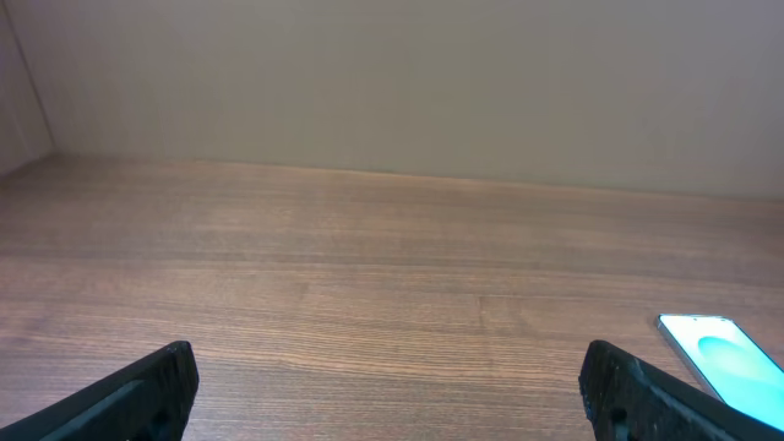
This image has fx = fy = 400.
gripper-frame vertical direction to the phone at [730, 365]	down
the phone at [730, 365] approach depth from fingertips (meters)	0.163
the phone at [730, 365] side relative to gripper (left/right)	right
